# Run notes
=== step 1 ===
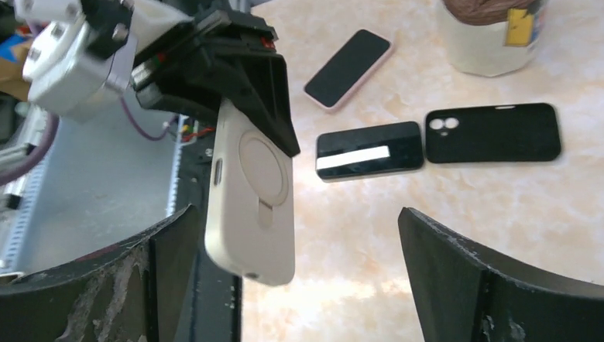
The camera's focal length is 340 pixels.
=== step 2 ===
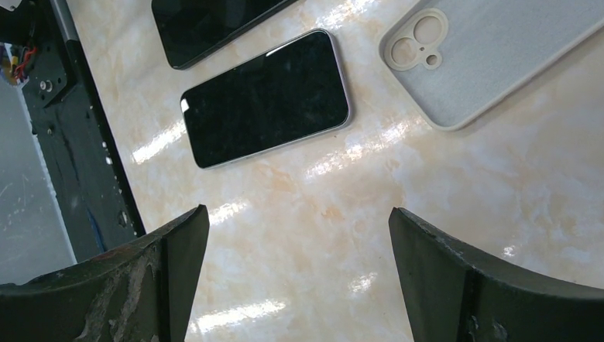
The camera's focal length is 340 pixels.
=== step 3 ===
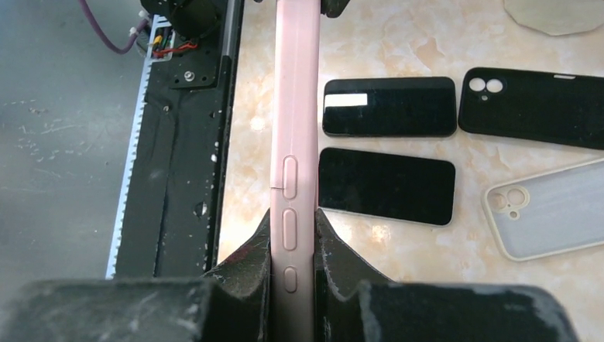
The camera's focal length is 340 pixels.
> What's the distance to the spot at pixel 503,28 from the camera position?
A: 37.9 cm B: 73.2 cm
A: 37.9 cm
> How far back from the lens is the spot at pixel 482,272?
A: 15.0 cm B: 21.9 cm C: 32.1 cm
C: 32.1 cm
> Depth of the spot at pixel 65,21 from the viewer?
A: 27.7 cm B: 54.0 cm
B: 54.0 cm
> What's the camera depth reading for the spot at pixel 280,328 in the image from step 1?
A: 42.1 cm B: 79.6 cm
A: 42.1 cm
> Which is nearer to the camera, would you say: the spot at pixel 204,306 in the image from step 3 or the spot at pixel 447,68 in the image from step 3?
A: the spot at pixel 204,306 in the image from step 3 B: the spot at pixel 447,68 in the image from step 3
A: the spot at pixel 204,306 in the image from step 3
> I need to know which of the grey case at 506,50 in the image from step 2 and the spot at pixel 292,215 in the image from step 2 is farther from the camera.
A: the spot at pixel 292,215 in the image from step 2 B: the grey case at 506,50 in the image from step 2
A: the spot at pixel 292,215 in the image from step 2
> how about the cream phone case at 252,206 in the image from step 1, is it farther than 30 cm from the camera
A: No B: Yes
A: No
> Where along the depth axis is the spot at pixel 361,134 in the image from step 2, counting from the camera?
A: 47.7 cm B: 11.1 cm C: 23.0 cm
C: 23.0 cm
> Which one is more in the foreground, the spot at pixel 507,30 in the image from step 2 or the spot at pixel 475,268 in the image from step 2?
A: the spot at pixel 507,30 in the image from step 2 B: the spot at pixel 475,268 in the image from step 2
B: the spot at pixel 475,268 in the image from step 2
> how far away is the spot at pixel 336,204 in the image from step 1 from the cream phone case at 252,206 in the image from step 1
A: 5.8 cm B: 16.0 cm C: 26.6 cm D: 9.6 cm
C: 26.6 cm
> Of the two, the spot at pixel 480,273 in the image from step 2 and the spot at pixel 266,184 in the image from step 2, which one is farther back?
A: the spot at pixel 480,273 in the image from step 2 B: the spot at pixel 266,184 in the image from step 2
B: the spot at pixel 266,184 in the image from step 2
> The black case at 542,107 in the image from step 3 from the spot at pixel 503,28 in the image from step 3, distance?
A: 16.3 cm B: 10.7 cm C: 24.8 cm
B: 10.7 cm
